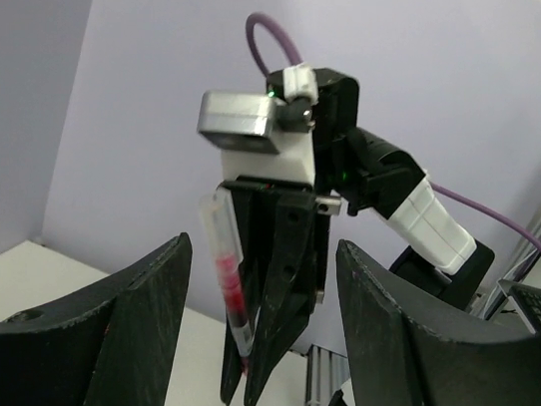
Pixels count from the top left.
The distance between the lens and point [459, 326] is 6.8 centimetres.
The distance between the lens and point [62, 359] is 6.4 centimetres.
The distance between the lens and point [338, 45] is 76.0 centimetres.
